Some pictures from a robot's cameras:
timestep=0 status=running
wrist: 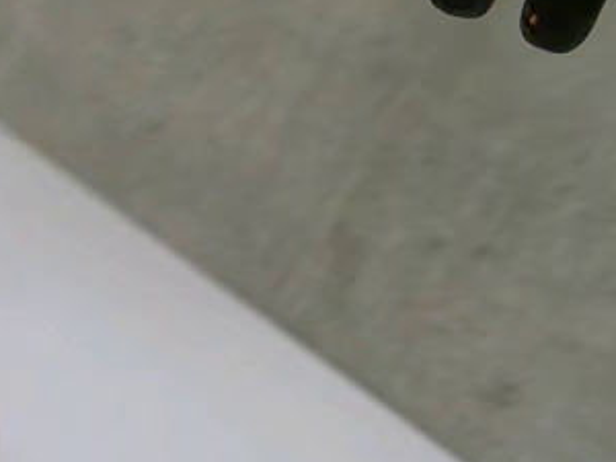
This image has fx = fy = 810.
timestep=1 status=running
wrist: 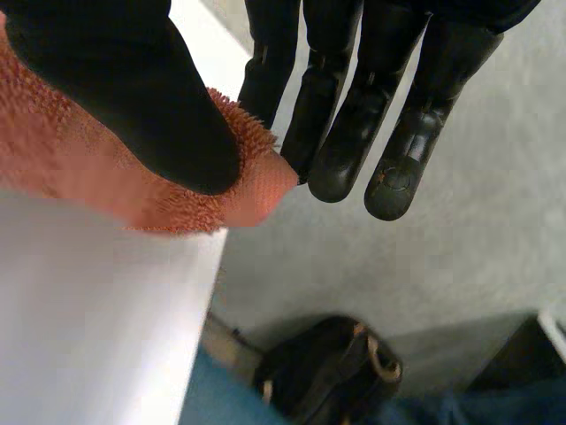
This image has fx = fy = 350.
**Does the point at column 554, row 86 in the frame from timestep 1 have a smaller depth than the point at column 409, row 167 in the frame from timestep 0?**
yes

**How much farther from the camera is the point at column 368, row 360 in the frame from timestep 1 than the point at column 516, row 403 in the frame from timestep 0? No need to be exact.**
18 cm

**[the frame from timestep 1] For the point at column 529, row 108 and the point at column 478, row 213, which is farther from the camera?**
the point at column 478, row 213

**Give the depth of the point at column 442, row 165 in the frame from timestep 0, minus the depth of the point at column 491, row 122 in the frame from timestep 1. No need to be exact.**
13 cm

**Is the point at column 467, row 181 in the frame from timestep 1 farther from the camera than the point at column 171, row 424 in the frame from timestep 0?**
yes

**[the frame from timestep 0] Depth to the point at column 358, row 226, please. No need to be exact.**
75 cm

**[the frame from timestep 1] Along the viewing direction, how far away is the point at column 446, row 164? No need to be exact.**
64 cm

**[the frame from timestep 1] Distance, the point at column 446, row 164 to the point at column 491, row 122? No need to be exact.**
10 cm

